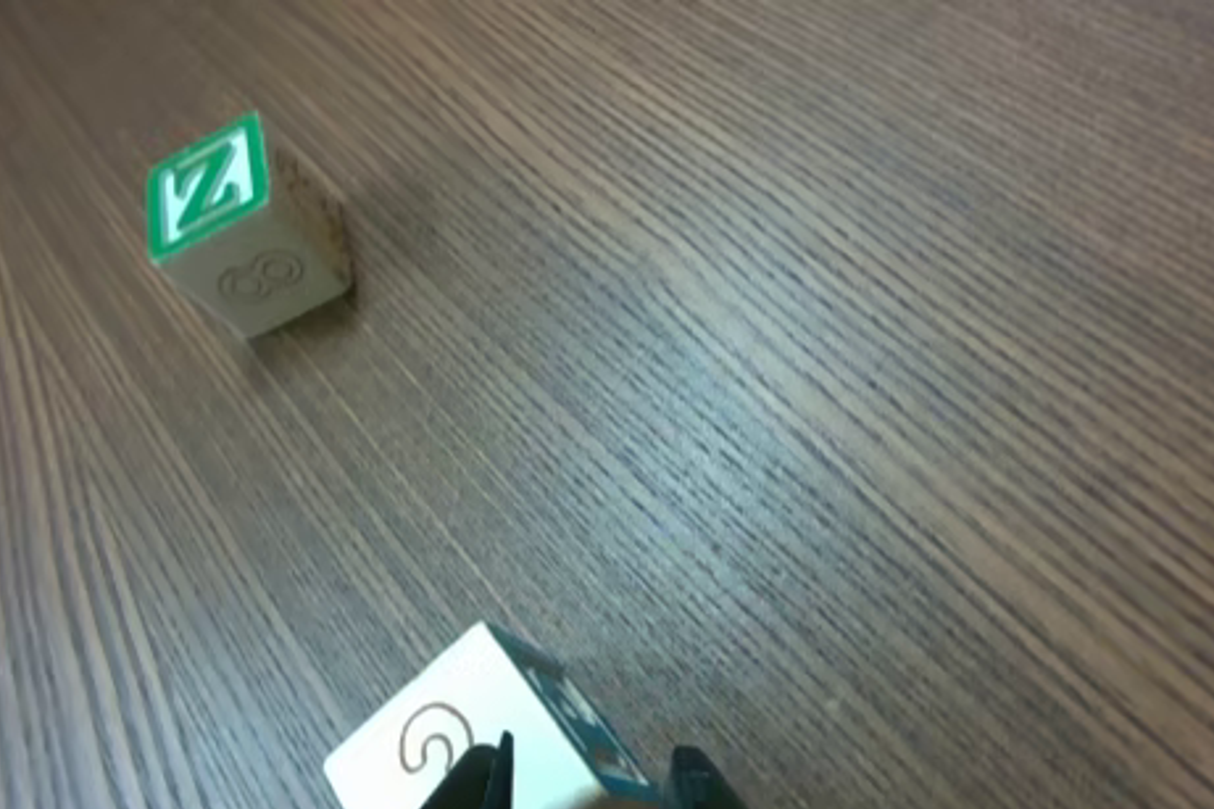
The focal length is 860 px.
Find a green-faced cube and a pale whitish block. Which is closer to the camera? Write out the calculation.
Green-faced cube: pixel (246, 225), depth: about 17.3 cm
Pale whitish block: pixel (493, 686), depth: about 11.4 cm
Compare the depths: 11.4 < 17.3
Closer to the camera: pale whitish block
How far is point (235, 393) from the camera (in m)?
0.20
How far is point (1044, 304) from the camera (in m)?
0.14
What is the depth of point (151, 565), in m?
0.18
